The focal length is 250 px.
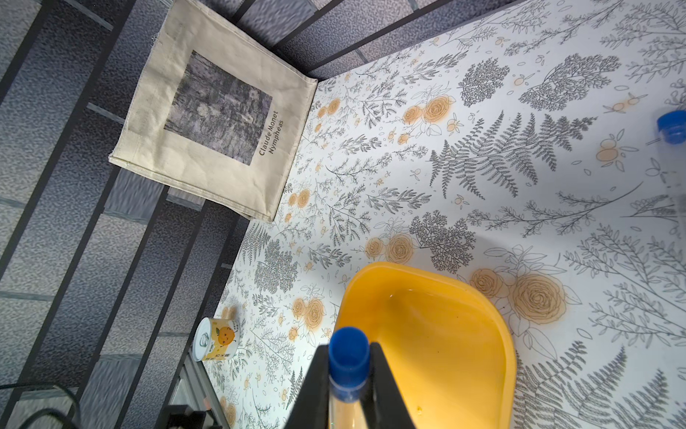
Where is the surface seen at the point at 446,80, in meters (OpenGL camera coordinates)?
(0.149, 0.180, -0.357)

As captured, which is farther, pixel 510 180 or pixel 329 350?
pixel 510 180

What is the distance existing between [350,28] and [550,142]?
16.17 inches

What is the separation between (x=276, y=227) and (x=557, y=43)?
515 mm

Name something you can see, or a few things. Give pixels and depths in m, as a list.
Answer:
- small can (216, 337): 0.478 m

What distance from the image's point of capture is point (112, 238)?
0.534 metres

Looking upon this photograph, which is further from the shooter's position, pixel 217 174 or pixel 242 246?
pixel 242 246

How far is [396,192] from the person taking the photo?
13.97 inches

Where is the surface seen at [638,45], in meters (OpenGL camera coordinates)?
(0.266, 0.142, -0.221)

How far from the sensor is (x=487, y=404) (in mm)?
210

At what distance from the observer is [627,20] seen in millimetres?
232

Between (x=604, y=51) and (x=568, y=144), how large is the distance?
0.302ft

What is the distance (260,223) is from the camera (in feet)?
1.976

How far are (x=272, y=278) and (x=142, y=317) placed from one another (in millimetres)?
359

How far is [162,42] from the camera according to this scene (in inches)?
18.15

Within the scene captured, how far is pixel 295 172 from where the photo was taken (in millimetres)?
567

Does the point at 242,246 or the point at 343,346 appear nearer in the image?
the point at 343,346

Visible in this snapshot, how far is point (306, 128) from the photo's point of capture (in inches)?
23.58
